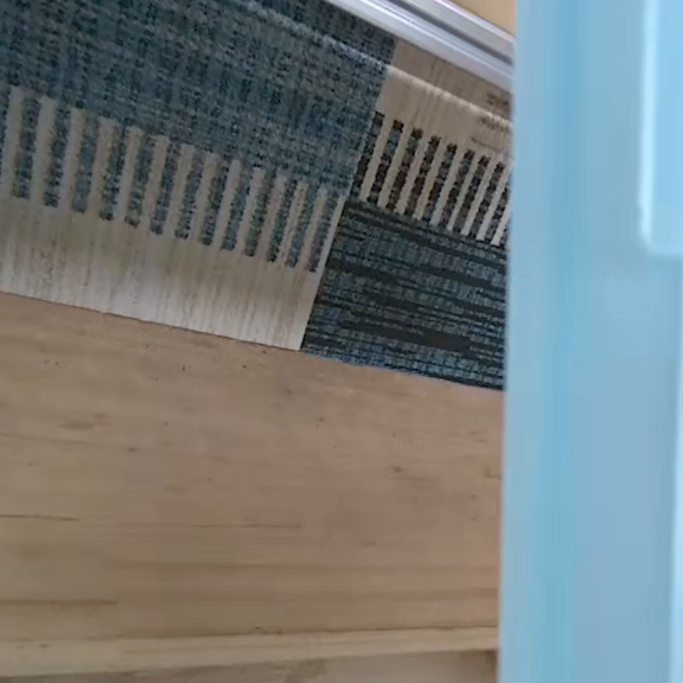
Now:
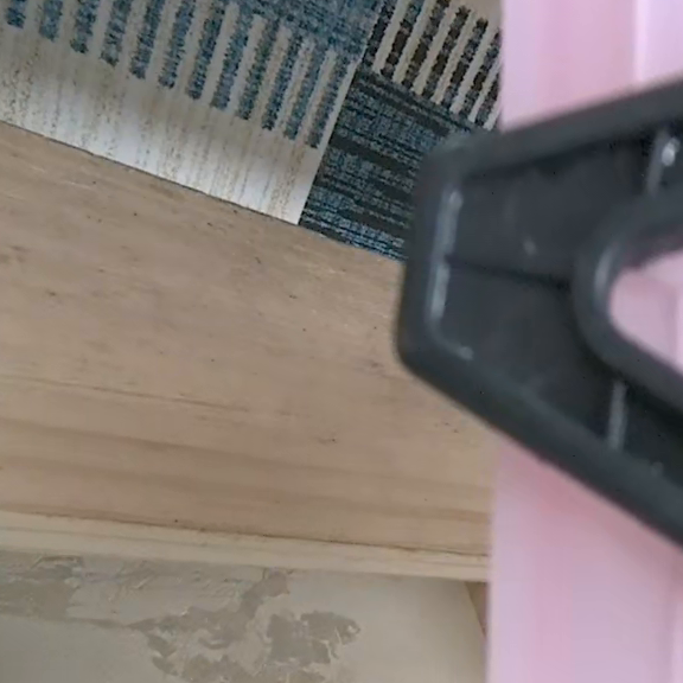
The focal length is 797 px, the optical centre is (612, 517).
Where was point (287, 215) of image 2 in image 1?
[293, 336]
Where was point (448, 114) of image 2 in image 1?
[429, 227]
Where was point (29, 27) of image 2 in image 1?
[62, 206]
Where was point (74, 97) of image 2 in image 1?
[102, 259]
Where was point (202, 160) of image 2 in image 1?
[215, 298]
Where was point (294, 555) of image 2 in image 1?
[350, 642]
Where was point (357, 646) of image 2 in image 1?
out of view
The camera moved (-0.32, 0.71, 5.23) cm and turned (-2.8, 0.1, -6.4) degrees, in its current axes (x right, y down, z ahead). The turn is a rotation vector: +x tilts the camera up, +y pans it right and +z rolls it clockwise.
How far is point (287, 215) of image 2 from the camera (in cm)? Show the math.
Same point in image 1: (293, 336)
Lens distortion: small, but non-square pixels can throw off triangulation
Depth ≈ 56.6 cm
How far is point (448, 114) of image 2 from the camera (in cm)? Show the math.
Same point in image 1: (429, 227)
Lens distortion: small, but non-square pixels can throw off triangulation
Depth ≈ 56.5 cm
